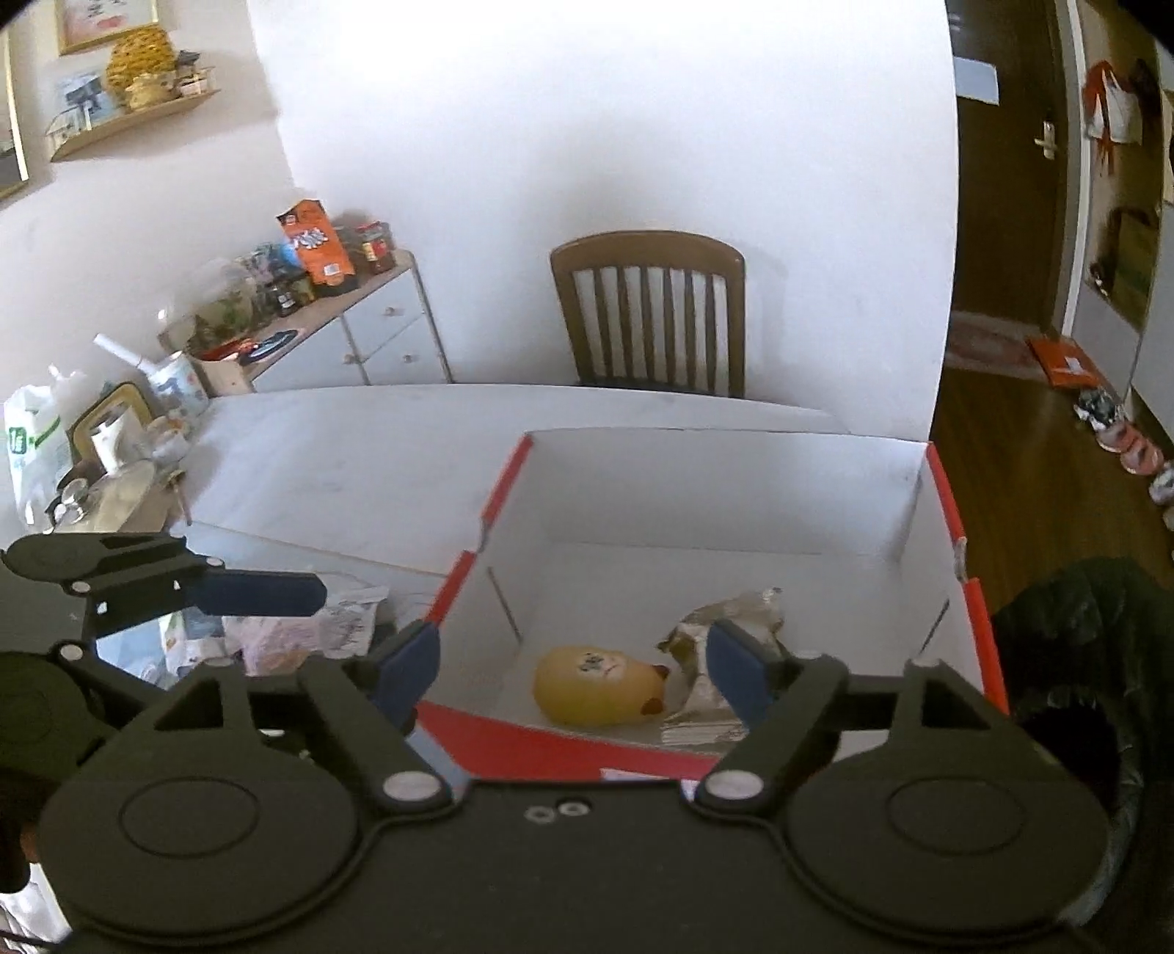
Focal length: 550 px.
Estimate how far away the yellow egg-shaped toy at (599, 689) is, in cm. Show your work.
True size ≈ 7.7 cm
Opposite edges: (532, 681), (665, 697)
Apparent size = √((665 - 532)² + (697 - 681)²) = 134 px
Depth = focal length · true size / apparent size = 550 · 7.7 / 134 = 31.6 cm
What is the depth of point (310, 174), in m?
1.21
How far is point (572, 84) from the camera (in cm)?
89.8
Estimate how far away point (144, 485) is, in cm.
56.2
